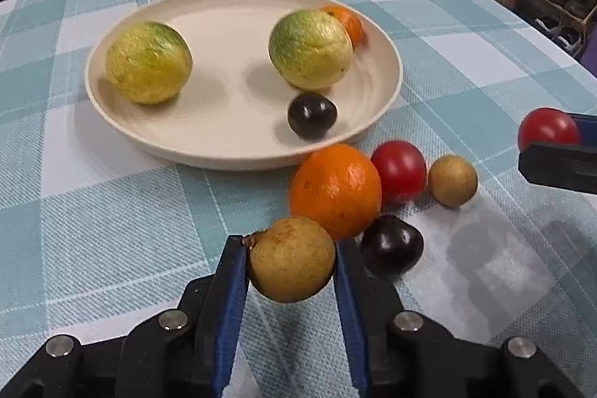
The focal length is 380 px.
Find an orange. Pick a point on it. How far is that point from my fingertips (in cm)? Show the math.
Where the fingertips would meet: at (290, 249), depth ≈ 13.1 cm
Orange: at (337, 190), depth ≈ 16.7 cm
Ahead = object depth − fingertip depth = 16.7 − 13.1 = 3.6 cm
Right of the fingertips ≈ 2.1 cm
Down from the fingertips ≈ -1.7 cm
Total distance = √(ahead² + right² + down²) = √(3.6² + 2.1² + (-1.7)²) = 4.5 cm
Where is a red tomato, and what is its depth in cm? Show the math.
Pixel: (402, 168)
Opposite edges: (391, 140), (411, 200)
Size in pixels = √((411 − 391)² + (200 − 140)²) = 63 px
Physical size ≈ 3.4 cm
Distance from the camera = focal length × physical size / size in pixels = 380 × 3.4 / 63 = 20.5 cm
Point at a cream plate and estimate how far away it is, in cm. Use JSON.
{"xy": [227, 121], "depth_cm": 24.3}
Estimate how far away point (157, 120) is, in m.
0.239
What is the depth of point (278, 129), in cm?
24.2
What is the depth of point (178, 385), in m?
0.064
